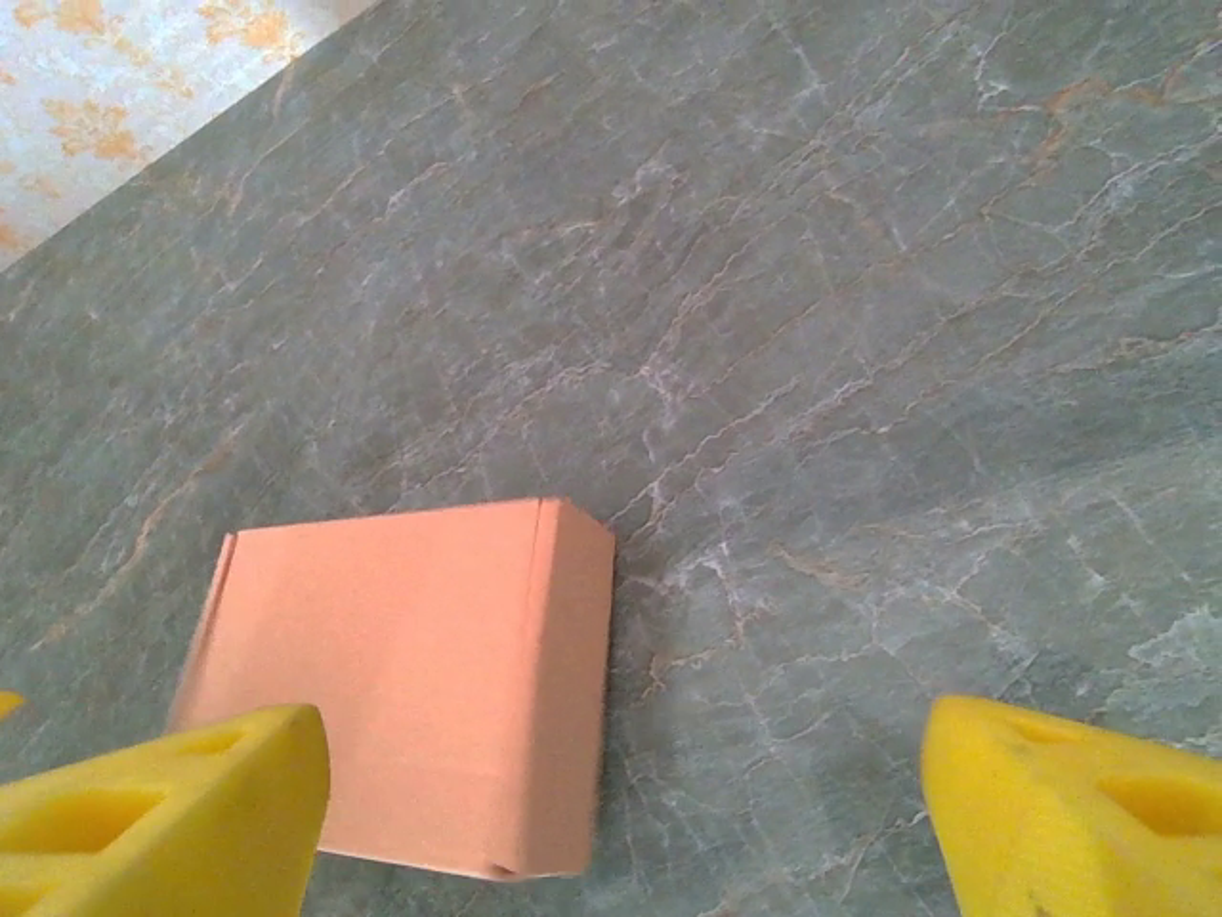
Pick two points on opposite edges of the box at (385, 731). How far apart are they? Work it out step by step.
True span ≈ 9.9 cm
Endpoints: (377, 858), (400, 515)
Span in pixels = √((400 - 377)² + (858 - 515)²) = 344 px
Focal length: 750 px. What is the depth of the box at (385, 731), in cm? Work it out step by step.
Distance = focal length × true span / span in pixels = 750 × 9.9 / 344 = 21.6 cm
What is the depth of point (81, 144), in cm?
48.6
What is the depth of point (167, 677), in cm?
34.7
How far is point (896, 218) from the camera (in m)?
0.24
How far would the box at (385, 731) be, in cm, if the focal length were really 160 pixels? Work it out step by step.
Distance = focal length × true span / span in pixels = 160 × 9.9 / 344 = 4.6 cm
